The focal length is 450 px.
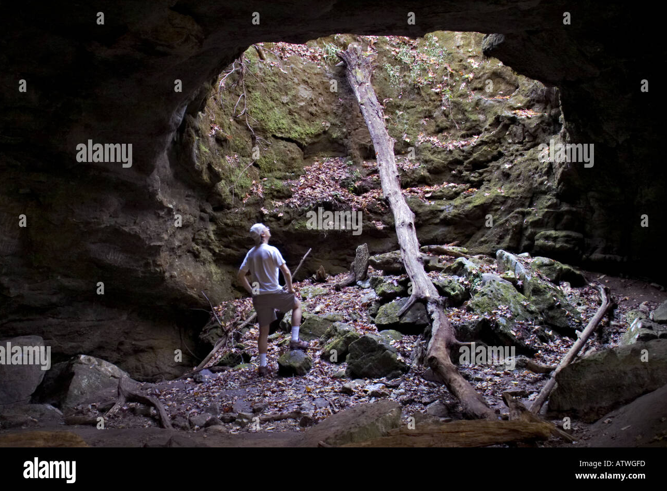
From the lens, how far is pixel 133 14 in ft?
13.3

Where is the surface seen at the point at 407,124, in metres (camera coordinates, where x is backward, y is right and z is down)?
(-13.02, 2.15, -3.50)

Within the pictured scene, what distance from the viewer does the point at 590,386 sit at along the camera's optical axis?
4.46 m

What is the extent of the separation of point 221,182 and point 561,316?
719 cm

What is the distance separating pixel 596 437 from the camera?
383 centimetres

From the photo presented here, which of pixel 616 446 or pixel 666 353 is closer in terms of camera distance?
pixel 616 446

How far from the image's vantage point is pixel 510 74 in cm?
1244

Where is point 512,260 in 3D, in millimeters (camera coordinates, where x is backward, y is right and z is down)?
(-8830, 3533, 292)

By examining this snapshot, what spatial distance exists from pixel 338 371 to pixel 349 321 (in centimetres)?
175

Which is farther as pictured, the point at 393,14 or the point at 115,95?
the point at 115,95

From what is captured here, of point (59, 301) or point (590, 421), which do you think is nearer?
point (590, 421)

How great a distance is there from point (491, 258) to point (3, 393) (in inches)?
365

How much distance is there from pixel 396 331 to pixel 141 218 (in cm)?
485

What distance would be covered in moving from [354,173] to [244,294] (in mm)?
4304

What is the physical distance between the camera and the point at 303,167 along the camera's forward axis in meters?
12.2

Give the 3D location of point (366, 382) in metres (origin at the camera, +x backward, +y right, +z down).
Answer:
(-6.07, 0.45, 1.85)

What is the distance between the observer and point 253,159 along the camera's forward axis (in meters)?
11.4

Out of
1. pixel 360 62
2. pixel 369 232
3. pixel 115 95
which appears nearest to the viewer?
pixel 115 95

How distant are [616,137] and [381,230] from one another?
5.37 m

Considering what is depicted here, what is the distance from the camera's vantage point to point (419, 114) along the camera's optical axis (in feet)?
43.0

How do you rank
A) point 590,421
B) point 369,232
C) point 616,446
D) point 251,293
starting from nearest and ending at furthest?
point 616,446 < point 590,421 < point 251,293 < point 369,232

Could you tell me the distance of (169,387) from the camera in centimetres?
688

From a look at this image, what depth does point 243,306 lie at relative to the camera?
389 inches
